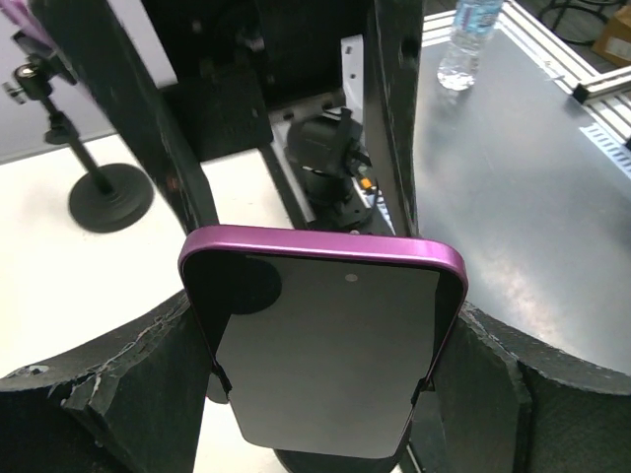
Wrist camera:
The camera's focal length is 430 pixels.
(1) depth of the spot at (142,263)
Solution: About 54.4 cm.
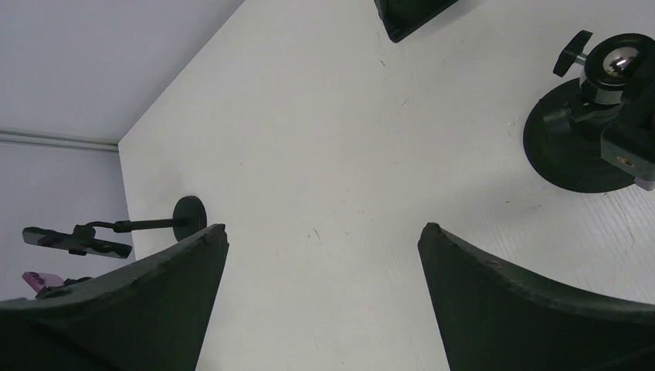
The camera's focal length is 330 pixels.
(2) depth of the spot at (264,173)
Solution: About 58.5 cm.
